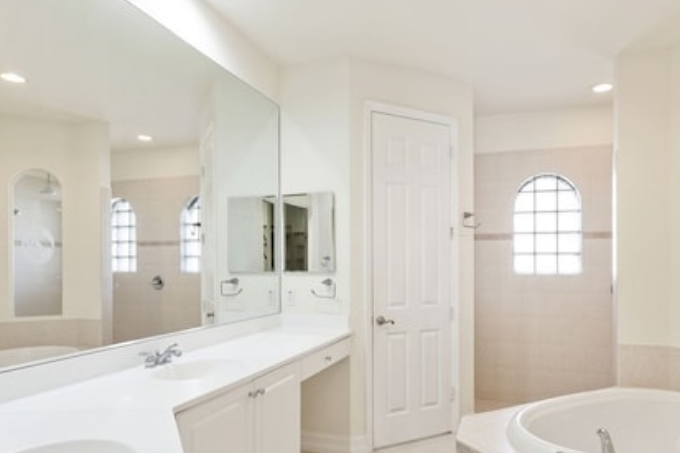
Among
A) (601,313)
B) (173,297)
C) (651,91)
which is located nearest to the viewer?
(173,297)

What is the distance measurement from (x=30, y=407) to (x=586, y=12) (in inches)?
120

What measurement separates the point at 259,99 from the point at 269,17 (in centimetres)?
50

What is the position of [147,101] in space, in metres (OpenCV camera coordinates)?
(-0.88, -0.56, 2.19)

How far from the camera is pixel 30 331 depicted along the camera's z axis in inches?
63.2

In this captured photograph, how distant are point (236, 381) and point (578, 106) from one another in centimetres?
360

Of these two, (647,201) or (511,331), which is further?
(511,331)

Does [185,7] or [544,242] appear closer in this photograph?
[185,7]

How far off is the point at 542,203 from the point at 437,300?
5.10 ft

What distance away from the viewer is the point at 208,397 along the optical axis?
4.95 ft

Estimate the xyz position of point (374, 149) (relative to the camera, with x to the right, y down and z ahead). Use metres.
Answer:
(0.25, -0.50, 2.98)

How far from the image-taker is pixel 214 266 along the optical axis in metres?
2.50

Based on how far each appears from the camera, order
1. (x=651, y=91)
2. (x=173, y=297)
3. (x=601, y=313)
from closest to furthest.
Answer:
(x=173, y=297) < (x=651, y=91) < (x=601, y=313)

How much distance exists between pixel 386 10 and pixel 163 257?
1747 mm

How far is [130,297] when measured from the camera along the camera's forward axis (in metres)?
2.01

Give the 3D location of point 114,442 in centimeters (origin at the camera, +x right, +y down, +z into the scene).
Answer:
(-56, 54, 108)

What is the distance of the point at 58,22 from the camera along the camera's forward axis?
1817 mm

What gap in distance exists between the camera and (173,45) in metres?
2.30

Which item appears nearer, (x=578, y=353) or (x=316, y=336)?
(x=316, y=336)

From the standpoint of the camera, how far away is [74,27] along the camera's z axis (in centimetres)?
188

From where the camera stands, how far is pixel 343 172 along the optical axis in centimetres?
293

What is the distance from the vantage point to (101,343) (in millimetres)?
1831

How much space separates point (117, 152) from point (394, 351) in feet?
6.52
